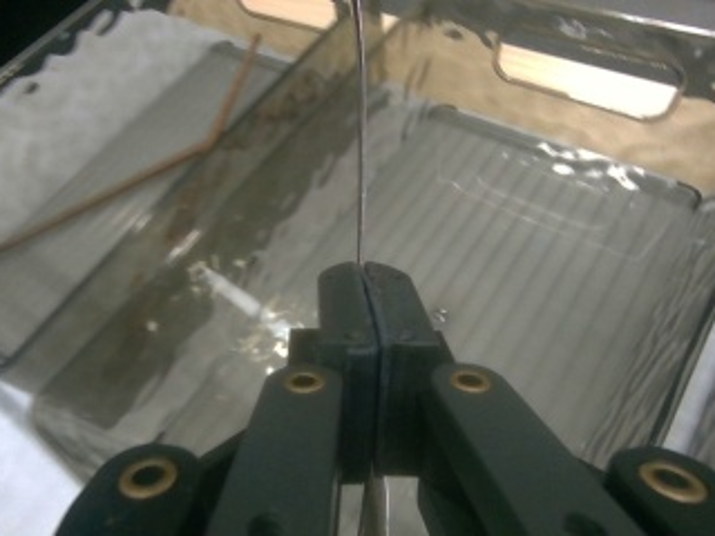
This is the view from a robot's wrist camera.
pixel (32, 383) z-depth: 6.2 inches
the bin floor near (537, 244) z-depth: 9.7 inches
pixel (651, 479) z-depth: 2.2 inches
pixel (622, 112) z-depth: 9.7 inches
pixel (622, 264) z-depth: 9.4 inches
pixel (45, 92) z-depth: 10.6 inches
